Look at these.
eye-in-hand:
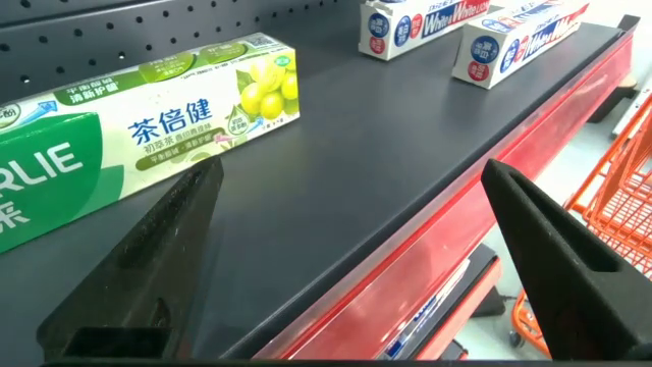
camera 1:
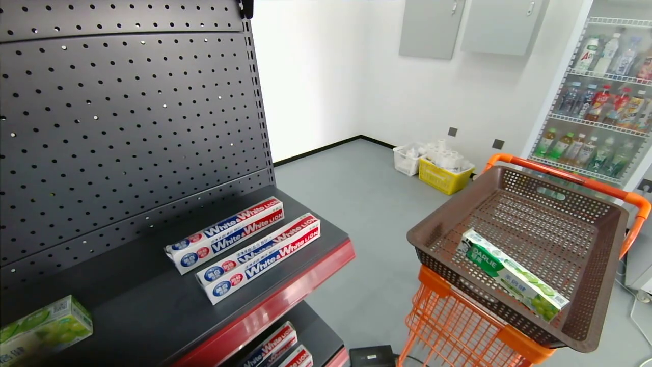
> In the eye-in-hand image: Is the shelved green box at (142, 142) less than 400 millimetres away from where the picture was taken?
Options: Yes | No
Yes
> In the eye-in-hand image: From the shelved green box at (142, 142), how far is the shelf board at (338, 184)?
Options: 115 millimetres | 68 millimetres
115 millimetres
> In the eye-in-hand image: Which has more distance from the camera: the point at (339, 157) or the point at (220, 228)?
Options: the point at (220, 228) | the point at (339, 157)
the point at (339, 157)
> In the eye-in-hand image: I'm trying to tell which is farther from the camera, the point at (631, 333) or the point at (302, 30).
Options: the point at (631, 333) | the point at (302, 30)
the point at (302, 30)
